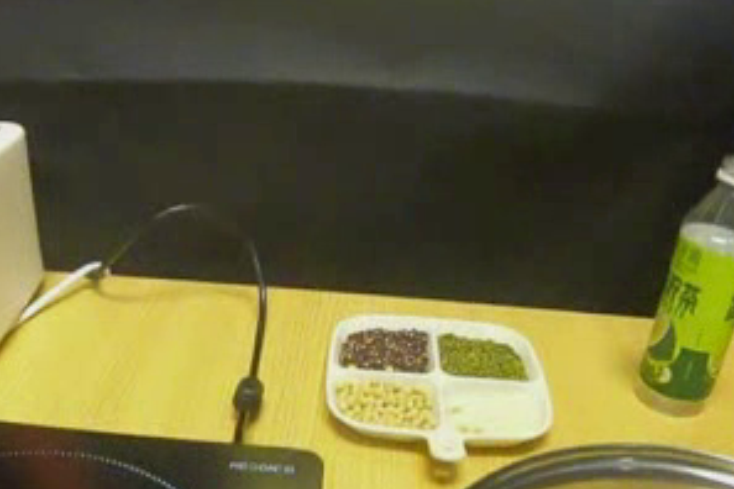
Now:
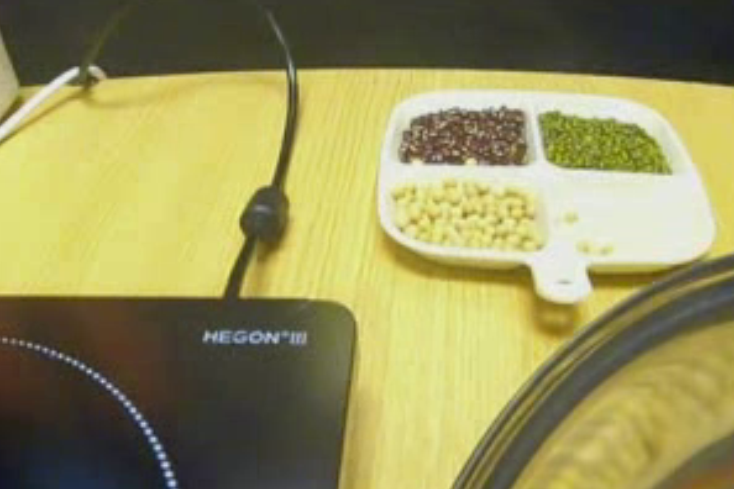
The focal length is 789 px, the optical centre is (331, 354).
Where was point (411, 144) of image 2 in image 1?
[347, 353]
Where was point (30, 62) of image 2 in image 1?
[54, 250]
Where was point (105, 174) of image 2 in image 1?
[121, 350]
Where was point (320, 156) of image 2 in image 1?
[282, 355]
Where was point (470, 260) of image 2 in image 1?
[387, 434]
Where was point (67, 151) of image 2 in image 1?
[88, 330]
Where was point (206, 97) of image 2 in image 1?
[194, 301]
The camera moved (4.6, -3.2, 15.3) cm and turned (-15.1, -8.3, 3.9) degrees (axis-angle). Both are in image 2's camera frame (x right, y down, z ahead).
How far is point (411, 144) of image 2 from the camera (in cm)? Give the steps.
Match in image 1: (347, 353)
Lens distortion: too large to triangulate
Estimated depth ≈ 38.1 cm
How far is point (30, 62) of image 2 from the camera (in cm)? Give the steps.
Match in image 1: (54, 250)
Lens distortion: too large to triangulate
Estimated depth ≈ 54.3 cm
